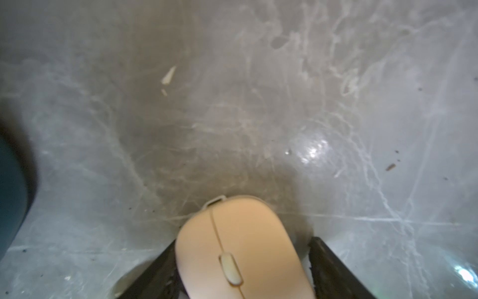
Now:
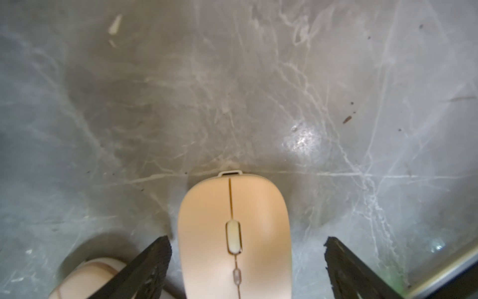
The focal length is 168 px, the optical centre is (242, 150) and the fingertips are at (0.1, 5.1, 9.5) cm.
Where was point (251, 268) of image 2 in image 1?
out of view
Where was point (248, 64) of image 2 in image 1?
[294, 113]
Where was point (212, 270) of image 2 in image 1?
out of view
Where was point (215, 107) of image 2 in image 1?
[258, 152]
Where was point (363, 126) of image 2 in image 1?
[406, 174]
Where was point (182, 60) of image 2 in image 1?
[229, 108]
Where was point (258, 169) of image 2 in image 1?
[294, 211]
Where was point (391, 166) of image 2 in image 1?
[434, 214]
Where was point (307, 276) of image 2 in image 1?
out of view
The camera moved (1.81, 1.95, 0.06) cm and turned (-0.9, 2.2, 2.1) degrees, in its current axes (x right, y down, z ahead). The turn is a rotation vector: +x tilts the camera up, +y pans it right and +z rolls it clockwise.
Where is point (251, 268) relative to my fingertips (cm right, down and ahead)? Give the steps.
Match in image 1: out of view, so can't triangulate
Estimated depth ≈ 8.3 cm
Right of the camera ≈ 0.4 cm
Down from the camera ≈ 5.5 cm
Offset = (right, down, depth) - fingertips = (0.4, 5.5, 8.3) - (0.1, 5.1, 9.5) = (0.3, 0.4, -1.2) cm
Between the fingers? yes
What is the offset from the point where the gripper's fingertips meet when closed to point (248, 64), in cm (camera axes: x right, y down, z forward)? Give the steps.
Match in image 1: (294, 113)
Lens distortion: small
With the camera's turn undone = (294, 113) rotated by (0.9, -2.2, -2.1) degrees = (286, 109)
Parallax in y = 109 - 64 = 45 px
Pixels from centre = 109 - 150 = -41 px
Depth = (focal length · move down - pixels from centre · move ahead) / parallax = (168 · 1.95 - (-41) · 0.06) / 45 = (327.6 - (-2.46)) / 45 = 330.06 / 45 = 7.3 cm
Right of the camera ≈ 0.3 cm
Down from the camera ≈ -3.5 cm
Offset = (right, down, depth) - fingertips = (0.3, -3.5, 7.3) - (0.1, 5.1, 9.5) = (0.2, -8.6, -2.2) cm
Between the fingers? no
